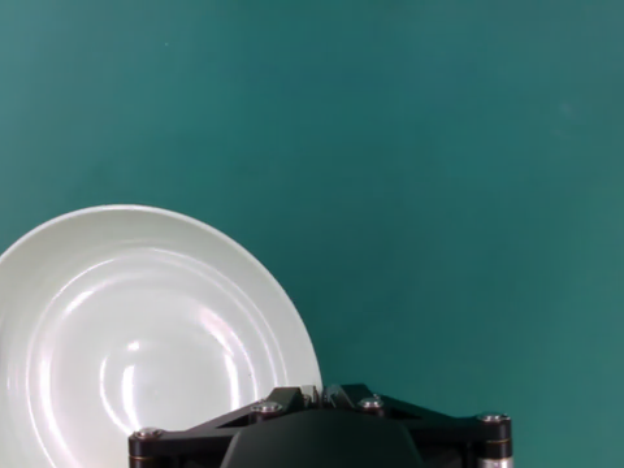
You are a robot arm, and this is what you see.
1. Taking depth into account, what's the distance between pixel x=278, y=155 and pixel x=607, y=360?
A: 288 mm
B: 621 mm
A
2. Taking depth into account, what's the distance between pixel x=332, y=195 and pixel x=83, y=204?
A: 179 mm
B: 416 mm
C: 273 mm
D: 635 mm
A
3. Taking depth into account, what's the distance between pixel x=40, y=104 and pixel x=358, y=233?
A: 120 mm
B: 244 mm
B
4. What depth would a depth sensor at the camera report for pixel x=278, y=155?
A: 428 mm
B: 229 mm
C: 123 mm
A
